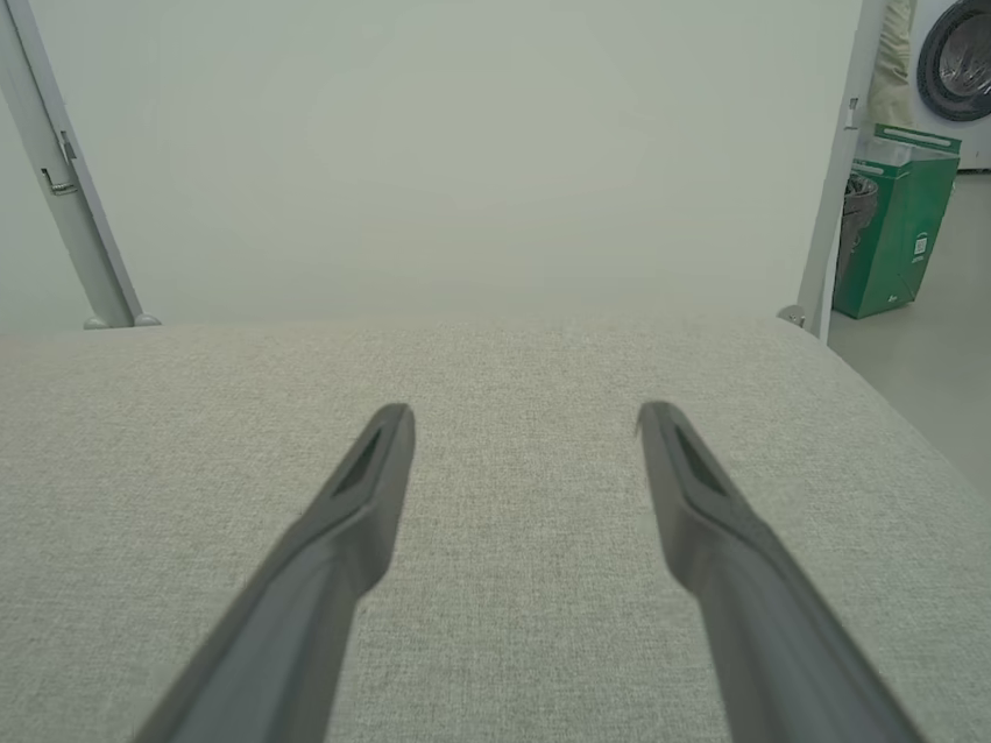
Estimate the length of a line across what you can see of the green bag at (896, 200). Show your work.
Actual span ≈ 41.4 cm
Edges: (870, 314), (913, 130)
Span in pixels = √((913 - 870)² + (314 - 130)²) = 189 px
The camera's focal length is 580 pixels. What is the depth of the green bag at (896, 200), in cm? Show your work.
Distance from the camera = focal length × actual span / span in pixels = 580 × 41.4 / 189 = 127.0 cm
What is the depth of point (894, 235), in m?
1.281
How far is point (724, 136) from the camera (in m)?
0.660
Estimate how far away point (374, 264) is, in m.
0.758
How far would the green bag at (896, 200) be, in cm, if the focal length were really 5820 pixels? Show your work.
Distance from the camera = focal length × actual span / span in pixels = 5820 × 41.4 / 189 = 1274.9 cm
